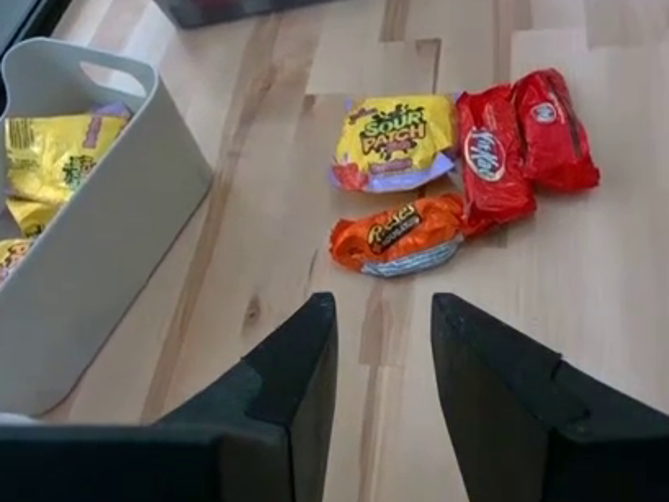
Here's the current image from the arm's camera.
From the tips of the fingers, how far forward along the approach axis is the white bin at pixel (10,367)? Approx. 11.1 cm
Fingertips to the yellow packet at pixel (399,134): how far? Approx. 20.3 cm
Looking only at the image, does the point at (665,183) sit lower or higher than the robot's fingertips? Higher
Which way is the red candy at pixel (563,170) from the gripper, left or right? Right
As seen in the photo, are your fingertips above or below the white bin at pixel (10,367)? Above
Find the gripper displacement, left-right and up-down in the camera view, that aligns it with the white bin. Left 16.3 cm and down 9.2 cm
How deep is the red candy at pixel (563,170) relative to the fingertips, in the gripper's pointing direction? Approx. 15.4 cm
